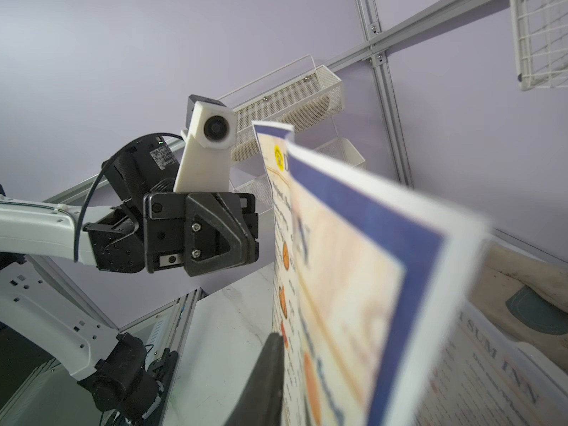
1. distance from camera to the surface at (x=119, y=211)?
Depth: 31.9 centimeters.
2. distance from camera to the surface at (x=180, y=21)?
Depth: 53.9 centimeters.
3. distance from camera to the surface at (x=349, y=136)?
Depth: 67.2 centimeters.
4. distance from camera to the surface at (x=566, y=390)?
Depth: 10.9 centimeters.
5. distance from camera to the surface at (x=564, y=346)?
Depth: 26.9 centimeters.
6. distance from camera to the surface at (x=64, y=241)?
Depth: 31.1 centimeters.
